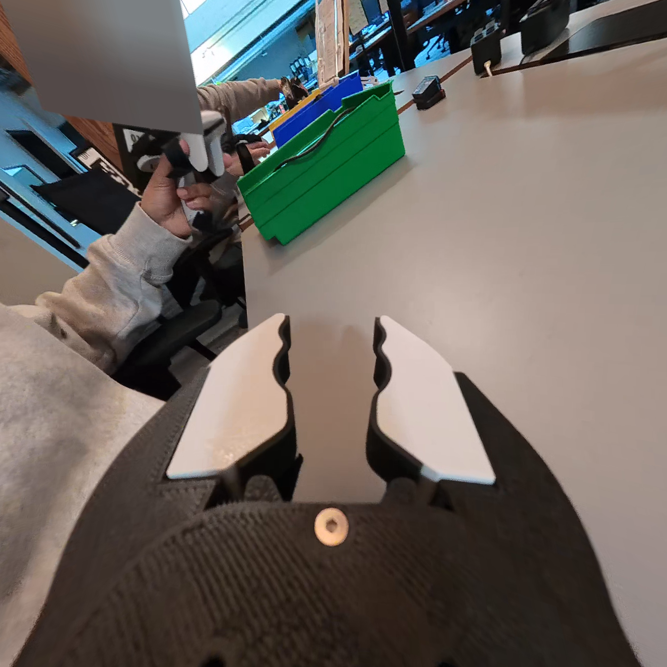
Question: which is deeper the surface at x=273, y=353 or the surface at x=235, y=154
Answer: The surface at x=235, y=154.

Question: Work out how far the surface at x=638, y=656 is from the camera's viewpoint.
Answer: 0.091 m.

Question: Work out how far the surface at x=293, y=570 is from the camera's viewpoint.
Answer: 0.045 m.

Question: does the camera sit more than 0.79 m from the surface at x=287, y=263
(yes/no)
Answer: No.

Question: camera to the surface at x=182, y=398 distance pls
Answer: 0.081 m.

